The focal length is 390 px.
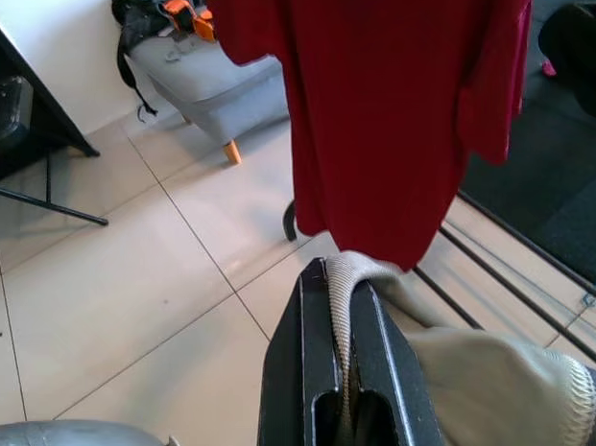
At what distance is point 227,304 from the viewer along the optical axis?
3.494ft

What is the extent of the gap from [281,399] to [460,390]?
0.161ft

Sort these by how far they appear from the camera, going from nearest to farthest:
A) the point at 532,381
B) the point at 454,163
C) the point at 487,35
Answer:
1. the point at 532,381
2. the point at 487,35
3. the point at 454,163

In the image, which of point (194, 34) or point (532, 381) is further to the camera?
point (194, 34)

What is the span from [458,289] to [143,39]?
3.831 feet

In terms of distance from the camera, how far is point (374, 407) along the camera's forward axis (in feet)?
0.21

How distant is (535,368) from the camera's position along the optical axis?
92mm

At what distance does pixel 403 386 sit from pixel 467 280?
38.67 inches

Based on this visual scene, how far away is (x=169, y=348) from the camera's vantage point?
1013 millimetres

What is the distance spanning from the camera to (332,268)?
0.09 m

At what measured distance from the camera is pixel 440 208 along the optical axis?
674 mm

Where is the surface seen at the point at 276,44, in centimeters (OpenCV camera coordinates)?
(-2.9, -24.5, 53.2)

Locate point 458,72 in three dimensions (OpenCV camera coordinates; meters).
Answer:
(0.196, -0.185, 0.474)

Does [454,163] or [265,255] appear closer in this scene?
[454,163]

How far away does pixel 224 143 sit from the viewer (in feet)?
3.92

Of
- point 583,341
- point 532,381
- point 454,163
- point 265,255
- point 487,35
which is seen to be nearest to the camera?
point 532,381

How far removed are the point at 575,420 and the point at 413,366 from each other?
2.21 inches

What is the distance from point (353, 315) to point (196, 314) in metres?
1.07

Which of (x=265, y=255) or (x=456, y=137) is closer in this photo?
(x=456, y=137)

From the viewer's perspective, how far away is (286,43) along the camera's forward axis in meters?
0.53

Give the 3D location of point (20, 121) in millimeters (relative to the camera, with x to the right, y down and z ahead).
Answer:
(-729, -268, 1020)

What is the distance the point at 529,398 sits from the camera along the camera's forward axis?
0.09 m

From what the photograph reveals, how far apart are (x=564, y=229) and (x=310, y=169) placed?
0.71m
